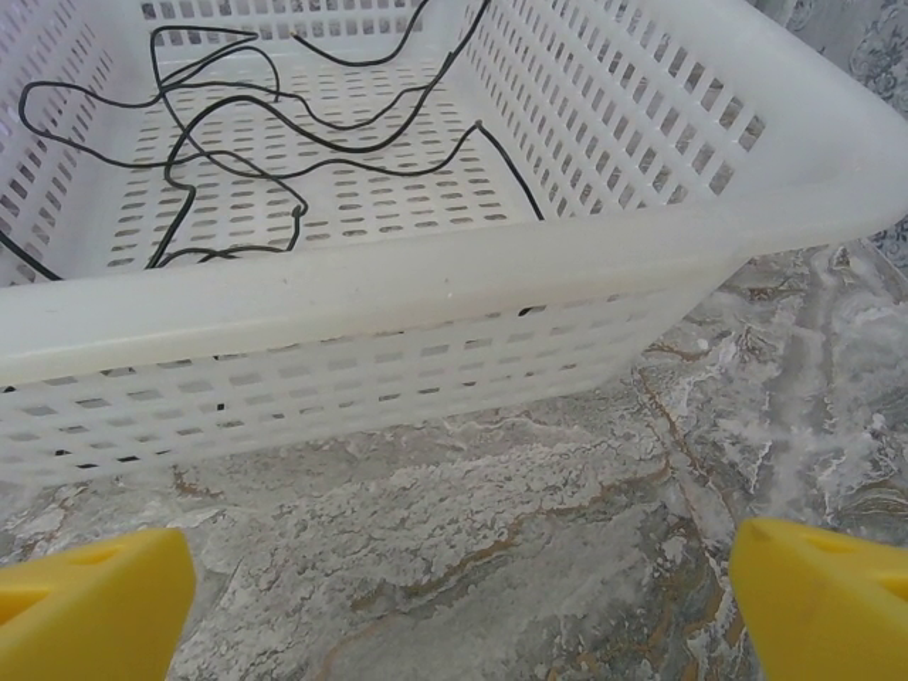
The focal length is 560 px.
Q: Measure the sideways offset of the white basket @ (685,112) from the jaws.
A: right 2.8 in
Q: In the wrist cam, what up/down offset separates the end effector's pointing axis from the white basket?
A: up 2.5 in
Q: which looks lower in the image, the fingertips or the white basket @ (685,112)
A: the fingertips
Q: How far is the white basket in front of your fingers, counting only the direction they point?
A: 4.6 in
